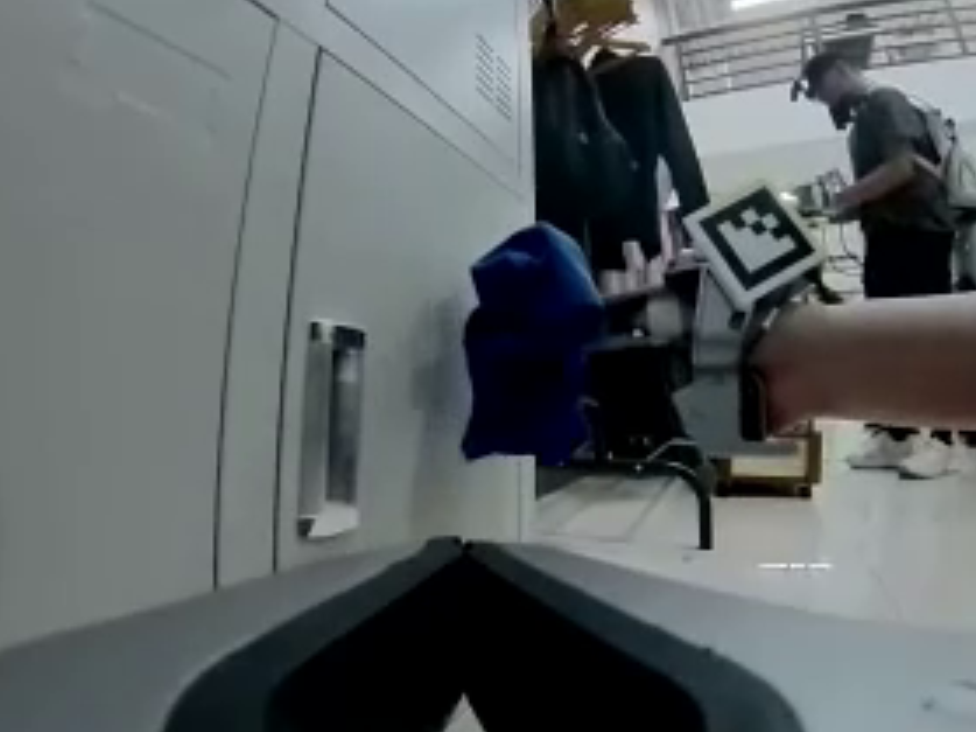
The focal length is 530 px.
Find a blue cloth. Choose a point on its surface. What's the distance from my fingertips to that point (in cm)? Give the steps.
Where the fingertips would meet: pixel (497, 537), depth ≈ 11.0 cm
Blue cloth: pixel (540, 313), depth ≈ 30.9 cm
Forward = object depth - fingertip depth = 30.9 - 11.0 = 19.9 cm
Right of the fingertips ≈ 3.9 cm
Down from the fingertips ≈ -4.2 cm
Straight-line distance = sqrt(forward^2 + right^2 + down^2) = sqrt(19.9^2 + 3.9^2 + (-4.2)^2) = 20.7 cm
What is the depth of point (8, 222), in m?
0.138
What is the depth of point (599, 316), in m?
0.302
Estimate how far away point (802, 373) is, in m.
0.269
